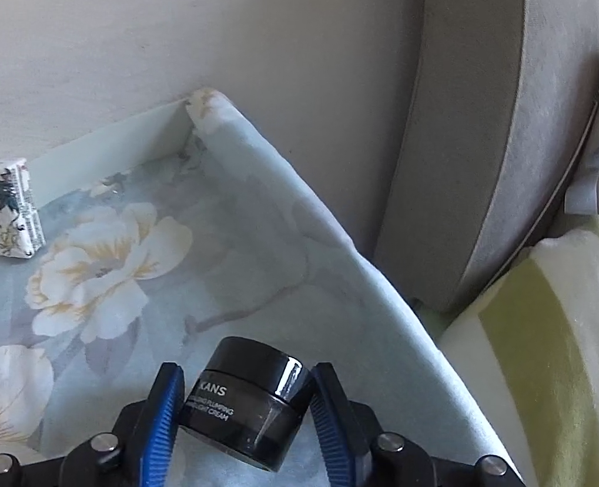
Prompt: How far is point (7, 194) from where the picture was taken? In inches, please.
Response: I'd estimate 6.0 inches.

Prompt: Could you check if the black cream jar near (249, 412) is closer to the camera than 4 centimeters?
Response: no

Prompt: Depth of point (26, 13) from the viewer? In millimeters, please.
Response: Roughly 127 millimeters.

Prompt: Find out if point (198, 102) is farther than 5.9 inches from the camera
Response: yes

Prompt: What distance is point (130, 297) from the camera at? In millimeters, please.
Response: About 159 millimeters from the camera.

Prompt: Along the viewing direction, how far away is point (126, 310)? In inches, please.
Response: It's roughly 6.1 inches from the lens.

